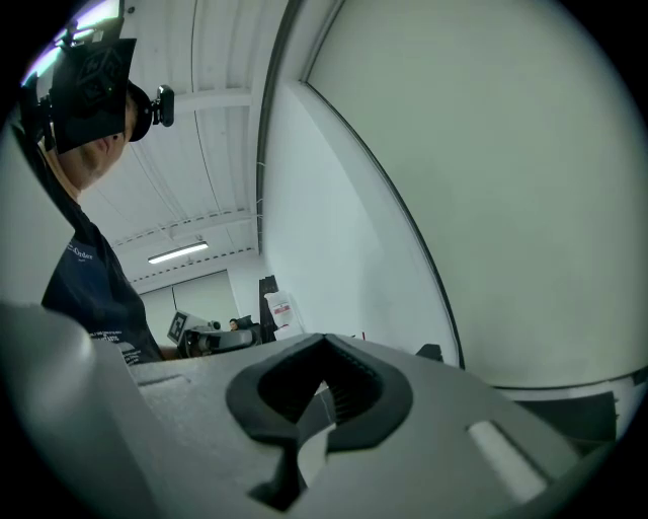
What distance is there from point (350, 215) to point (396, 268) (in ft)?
0.78

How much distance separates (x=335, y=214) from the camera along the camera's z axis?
23.80 inches

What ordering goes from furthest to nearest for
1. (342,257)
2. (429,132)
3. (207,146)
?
(207,146)
(342,257)
(429,132)

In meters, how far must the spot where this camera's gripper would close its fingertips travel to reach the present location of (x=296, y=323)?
1.80

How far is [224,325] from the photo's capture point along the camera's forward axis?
3311mm

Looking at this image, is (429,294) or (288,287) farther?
(288,287)

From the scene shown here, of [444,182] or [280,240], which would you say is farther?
[280,240]

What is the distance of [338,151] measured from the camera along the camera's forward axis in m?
0.51

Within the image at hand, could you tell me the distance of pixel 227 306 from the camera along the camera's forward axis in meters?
3.48

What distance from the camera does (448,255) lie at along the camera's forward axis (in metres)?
0.40

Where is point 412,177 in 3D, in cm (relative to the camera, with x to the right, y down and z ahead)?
(28.7, -27.1, 43.4)

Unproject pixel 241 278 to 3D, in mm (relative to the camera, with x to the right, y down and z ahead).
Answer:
(-2237, 496, 3741)

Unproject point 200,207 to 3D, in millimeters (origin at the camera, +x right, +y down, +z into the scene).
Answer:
(-1870, -782, 1852)

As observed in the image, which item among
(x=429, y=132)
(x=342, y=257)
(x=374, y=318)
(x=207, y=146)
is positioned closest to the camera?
(x=429, y=132)

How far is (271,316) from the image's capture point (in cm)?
258.0

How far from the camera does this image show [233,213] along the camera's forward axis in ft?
7.58

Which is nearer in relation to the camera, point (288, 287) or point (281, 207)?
point (281, 207)

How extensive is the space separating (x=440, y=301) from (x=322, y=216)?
0.60m

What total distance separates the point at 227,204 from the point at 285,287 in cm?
159.1

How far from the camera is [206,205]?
73.88 inches

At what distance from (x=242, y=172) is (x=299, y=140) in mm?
1431

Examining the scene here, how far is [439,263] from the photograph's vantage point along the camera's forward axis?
430mm

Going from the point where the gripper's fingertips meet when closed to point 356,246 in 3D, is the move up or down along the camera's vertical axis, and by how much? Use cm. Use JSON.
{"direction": "up", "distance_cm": 9.9}

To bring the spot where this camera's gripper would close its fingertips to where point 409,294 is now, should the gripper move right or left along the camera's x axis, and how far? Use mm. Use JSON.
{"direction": "right", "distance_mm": 250}

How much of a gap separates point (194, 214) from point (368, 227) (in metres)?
2.68

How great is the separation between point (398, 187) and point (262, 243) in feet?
10.49

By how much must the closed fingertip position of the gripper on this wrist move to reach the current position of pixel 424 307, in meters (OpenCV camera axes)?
(0.315, 0.097, 0.311)
